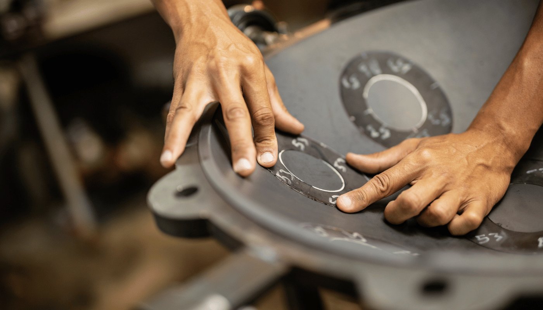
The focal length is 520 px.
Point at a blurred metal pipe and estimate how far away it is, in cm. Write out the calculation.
Pixel: (57, 148)
Opposite edges: (23, 56), (90, 236)
Size in pixels = √((90 − 23)² + (236 − 56)²) = 192 px
Real size ≈ 42.0 cm
Distance = focal length × real size ÷ size in pixels = 520 × 42.0 ÷ 192 = 113.8 cm
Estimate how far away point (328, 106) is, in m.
0.56
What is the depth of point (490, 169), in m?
0.49
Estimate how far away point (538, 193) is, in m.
0.49
